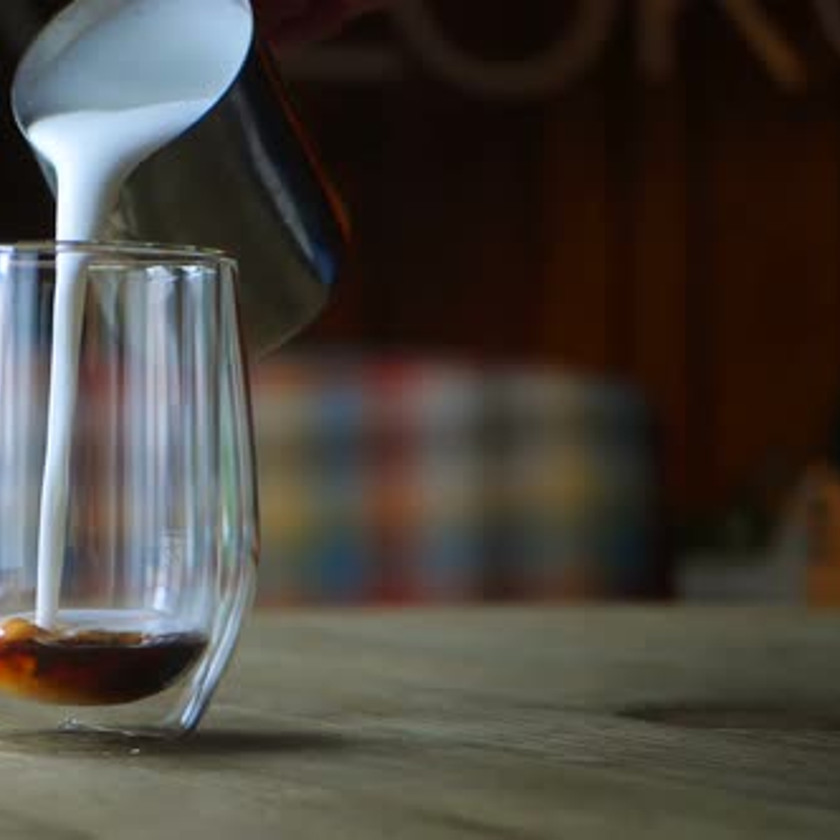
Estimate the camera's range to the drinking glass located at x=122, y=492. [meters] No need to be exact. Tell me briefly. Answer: Close to 0.73 meters.
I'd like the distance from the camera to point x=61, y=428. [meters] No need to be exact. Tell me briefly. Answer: About 0.72 meters from the camera.
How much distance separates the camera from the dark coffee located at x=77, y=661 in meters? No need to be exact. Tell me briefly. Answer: Depth: 0.73 meters.
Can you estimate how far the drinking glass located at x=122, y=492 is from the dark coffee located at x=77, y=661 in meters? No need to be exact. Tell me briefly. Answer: Around 0.04 meters.
